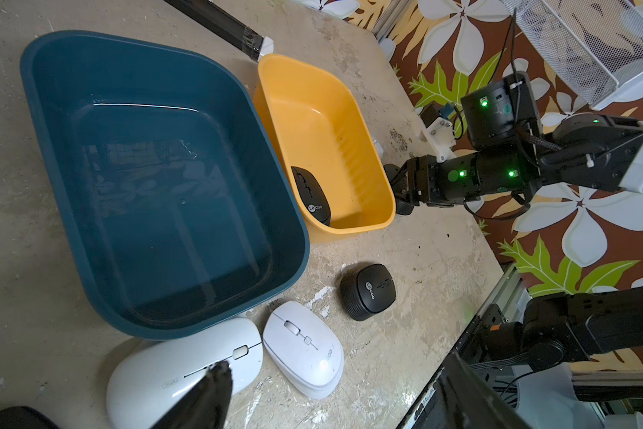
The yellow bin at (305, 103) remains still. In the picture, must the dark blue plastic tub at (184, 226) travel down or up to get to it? Up
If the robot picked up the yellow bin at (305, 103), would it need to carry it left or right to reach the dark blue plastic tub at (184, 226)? Left
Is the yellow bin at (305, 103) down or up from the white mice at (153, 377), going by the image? Up
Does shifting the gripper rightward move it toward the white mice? No
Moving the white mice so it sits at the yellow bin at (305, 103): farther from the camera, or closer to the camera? Farther
